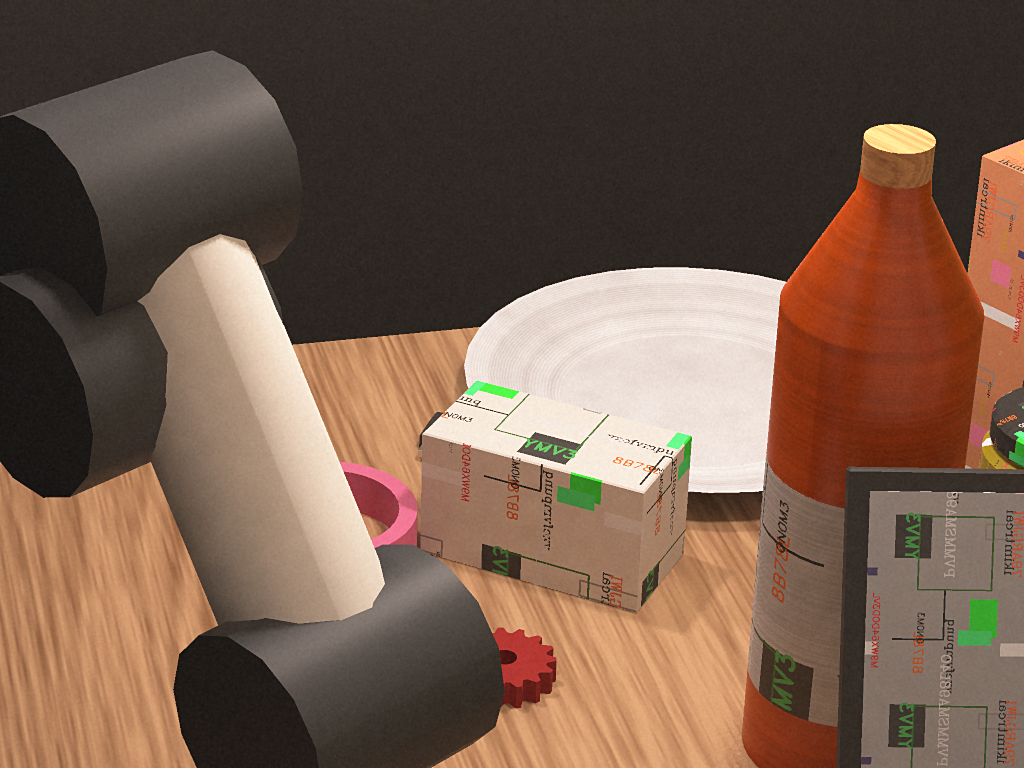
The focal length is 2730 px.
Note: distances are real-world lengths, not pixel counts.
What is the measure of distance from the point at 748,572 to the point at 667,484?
7.6 centimetres

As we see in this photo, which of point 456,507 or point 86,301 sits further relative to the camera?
point 456,507

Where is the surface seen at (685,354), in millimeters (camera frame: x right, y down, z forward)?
(102, -17, 1614)

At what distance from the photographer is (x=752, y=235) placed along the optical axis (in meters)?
2.004

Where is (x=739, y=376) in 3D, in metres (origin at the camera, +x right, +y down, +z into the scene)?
(0.133, -0.004, 1.592)

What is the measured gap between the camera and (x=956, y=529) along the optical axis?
3.706ft

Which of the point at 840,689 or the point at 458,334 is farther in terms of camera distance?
the point at 458,334

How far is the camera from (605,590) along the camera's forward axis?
4.537 feet

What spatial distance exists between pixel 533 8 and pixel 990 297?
0.567 meters

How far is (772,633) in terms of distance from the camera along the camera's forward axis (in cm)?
123.4

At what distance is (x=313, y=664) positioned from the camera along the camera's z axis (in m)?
0.943

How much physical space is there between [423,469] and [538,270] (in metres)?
0.590

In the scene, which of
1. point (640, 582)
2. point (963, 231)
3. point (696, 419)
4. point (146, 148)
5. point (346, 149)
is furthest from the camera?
point (963, 231)

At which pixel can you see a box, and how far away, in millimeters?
(555,494), 1370 millimeters

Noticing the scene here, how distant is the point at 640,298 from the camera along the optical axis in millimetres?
1653

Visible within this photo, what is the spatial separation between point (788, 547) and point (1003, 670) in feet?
0.387

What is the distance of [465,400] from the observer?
142.0 cm

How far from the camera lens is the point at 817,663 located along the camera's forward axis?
4.009ft
